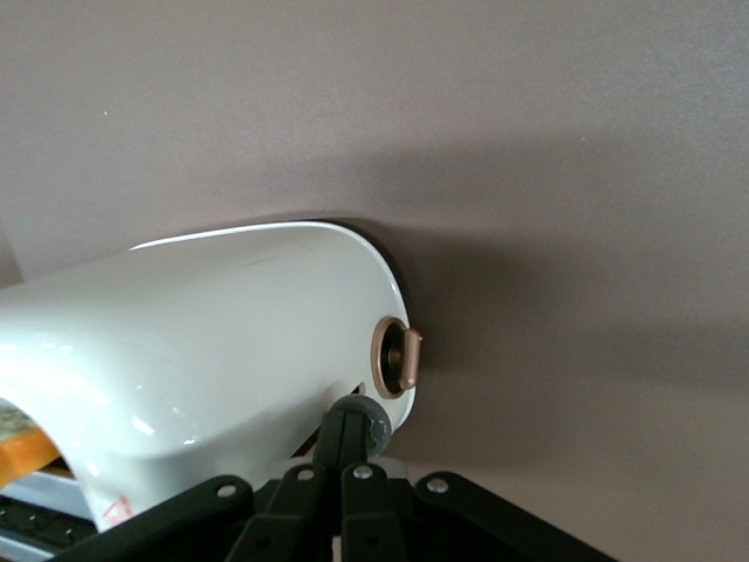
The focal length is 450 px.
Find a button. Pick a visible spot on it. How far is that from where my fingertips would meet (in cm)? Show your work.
Where the fingertips would meet: pixel (351, 437), depth: about 15.5 cm
Button: pixel (410, 358), depth: about 21.6 cm
Ahead = object depth - fingertip depth = 21.6 - 15.5 = 6.1 cm
Right of the fingertips: about 2.4 cm
Down from the fingertips: about -1.6 cm
Distance = sqrt(ahead^2 + right^2 + down^2) = sqrt(6.1^2 + 2.4^2 + (-1.6)^2) = 6.7 cm
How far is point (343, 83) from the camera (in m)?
0.233
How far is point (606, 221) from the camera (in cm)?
20.2
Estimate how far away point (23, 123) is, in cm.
34.5
